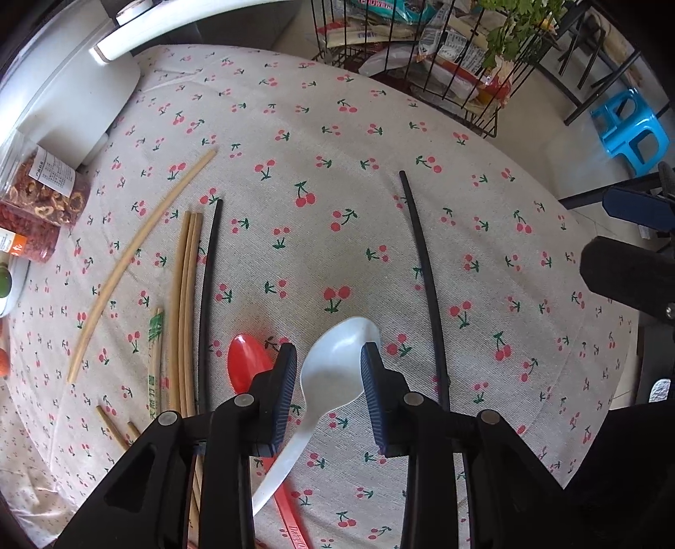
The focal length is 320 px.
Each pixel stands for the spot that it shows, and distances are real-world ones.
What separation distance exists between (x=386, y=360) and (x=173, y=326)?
131 millimetres

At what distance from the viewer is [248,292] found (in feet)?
0.483

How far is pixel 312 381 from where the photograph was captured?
114 millimetres

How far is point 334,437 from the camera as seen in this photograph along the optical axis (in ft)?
0.434

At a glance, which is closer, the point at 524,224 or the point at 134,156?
the point at 524,224

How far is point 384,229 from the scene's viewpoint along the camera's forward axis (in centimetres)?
15.0

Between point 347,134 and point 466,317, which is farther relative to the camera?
point 347,134

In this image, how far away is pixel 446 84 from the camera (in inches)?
9.72

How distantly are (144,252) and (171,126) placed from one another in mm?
121

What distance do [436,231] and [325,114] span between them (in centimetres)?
11.9

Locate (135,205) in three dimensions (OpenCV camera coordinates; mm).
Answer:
(-156, -64, 159)

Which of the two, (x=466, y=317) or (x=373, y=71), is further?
(x=373, y=71)

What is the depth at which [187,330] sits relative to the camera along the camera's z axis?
0.462 ft

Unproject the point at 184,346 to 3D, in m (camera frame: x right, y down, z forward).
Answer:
(-0.089, 0.038, 0.139)

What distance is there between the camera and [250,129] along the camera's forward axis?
0.545ft

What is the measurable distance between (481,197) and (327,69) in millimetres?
173

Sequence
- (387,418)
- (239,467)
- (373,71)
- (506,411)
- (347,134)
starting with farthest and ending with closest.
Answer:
(373,71)
(347,134)
(506,411)
(387,418)
(239,467)

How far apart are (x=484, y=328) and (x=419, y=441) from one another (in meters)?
0.110

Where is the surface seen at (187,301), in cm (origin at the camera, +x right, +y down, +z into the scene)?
(-8.8, 1.0, 14.4)

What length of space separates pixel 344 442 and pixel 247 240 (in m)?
0.135

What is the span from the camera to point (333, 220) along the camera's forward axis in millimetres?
152

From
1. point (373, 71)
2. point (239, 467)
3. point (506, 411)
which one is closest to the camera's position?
point (239, 467)

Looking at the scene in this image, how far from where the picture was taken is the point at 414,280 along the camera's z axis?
0.475 feet
